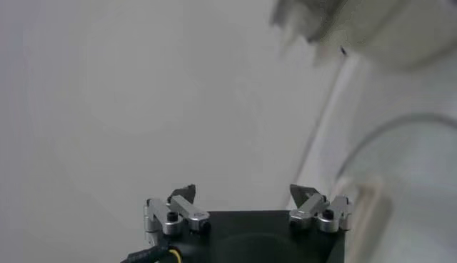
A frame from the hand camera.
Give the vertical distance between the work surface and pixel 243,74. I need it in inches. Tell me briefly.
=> Relative to the work surface, the height of pixel 243,74 is 9.4 in.
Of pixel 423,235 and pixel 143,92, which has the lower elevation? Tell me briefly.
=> The one that's lower is pixel 423,235.
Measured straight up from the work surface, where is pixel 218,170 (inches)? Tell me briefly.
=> Pixel 218,170 is 8.3 in above the work surface.
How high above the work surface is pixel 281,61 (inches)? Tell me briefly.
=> Relative to the work surface, the height of pixel 281,61 is 6.1 in.
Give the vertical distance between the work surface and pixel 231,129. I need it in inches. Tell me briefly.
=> Pixel 231,129 is 8.6 in above the work surface.
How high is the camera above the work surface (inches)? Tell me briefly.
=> The lens's height over the work surface is 8.5 in.
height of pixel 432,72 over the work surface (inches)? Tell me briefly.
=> Relative to the work surface, the height of pixel 432,72 is 0.0 in.
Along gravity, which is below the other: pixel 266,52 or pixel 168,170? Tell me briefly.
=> The one that's lower is pixel 266,52.
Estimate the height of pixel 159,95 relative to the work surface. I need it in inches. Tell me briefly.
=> Relative to the work surface, the height of pixel 159,95 is 17.0 in.
